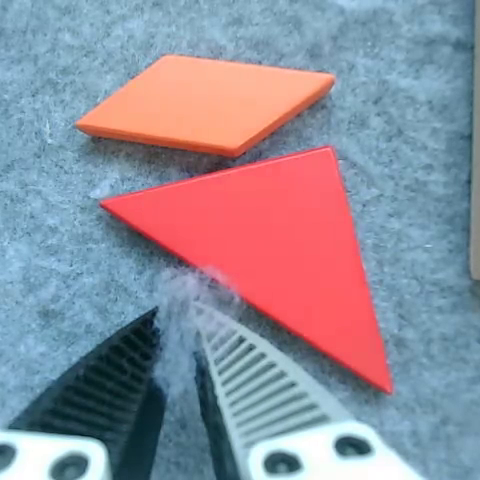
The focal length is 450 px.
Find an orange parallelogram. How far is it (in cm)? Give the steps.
Location: (203, 100)
Edges: (199, 151), (210, 59)
Size in the image = √((210 - 199)² + (151 - 59)²) = 93 px
Real size ≈ 2.6 cm
Distance = focal length × real size / size in the image = 450 × 2.6 / 93 = 12.6 cm
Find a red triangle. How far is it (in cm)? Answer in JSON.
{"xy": [273, 241], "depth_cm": 12.1}
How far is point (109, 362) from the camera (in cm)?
10.2
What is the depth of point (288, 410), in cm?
8.7
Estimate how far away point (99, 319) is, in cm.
13.5
